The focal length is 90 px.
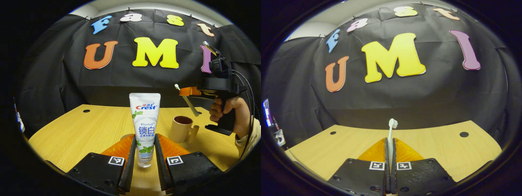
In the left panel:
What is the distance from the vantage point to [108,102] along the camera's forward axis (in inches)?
25.26

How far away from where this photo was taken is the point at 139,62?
0.564m

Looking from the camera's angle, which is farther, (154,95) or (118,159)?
(154,95)

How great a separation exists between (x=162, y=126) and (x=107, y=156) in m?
0.368

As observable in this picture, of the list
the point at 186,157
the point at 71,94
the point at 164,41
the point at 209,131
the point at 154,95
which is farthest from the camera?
the point at 71,94

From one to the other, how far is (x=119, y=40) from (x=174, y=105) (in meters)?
0.736

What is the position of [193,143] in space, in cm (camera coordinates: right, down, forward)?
(23.1, 20.0, 22.5)

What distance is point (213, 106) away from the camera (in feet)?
0.459

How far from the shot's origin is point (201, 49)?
1.472 ft

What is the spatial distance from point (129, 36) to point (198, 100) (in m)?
0.813

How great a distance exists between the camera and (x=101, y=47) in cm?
56.6

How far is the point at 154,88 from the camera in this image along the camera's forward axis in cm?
58.7

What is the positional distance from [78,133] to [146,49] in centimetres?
70.6

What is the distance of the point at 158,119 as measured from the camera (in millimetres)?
452

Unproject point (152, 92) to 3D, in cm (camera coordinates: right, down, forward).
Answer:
(15.3, -4.5, 59.4)

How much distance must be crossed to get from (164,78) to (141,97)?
1.734 feet

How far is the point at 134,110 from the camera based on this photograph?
11.0 centimetres

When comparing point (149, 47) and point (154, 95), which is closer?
point (154, 95)

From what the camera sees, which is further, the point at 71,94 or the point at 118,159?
the point at 71,94

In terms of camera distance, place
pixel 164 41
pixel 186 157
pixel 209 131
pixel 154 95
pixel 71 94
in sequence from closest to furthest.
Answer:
pixel 186 157 → pixel 154 95 → pixel 209 131 → pixel 164 41 → pixel 71 94

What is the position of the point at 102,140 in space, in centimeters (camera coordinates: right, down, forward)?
(-11.2, 17.8, 28.3)

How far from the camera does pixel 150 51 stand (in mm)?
536

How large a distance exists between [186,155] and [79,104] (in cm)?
81.3
